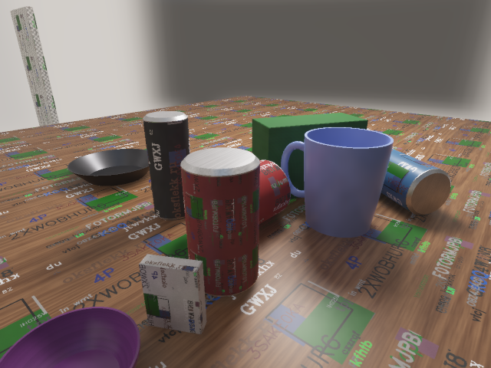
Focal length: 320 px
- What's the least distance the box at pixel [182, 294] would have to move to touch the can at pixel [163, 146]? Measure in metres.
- 0.157 m
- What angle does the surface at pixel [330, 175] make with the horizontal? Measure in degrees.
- 86 deg
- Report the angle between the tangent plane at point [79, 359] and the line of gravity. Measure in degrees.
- 90 deg
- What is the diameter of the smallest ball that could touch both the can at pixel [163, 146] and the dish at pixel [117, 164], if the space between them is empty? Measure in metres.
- 0.093 m
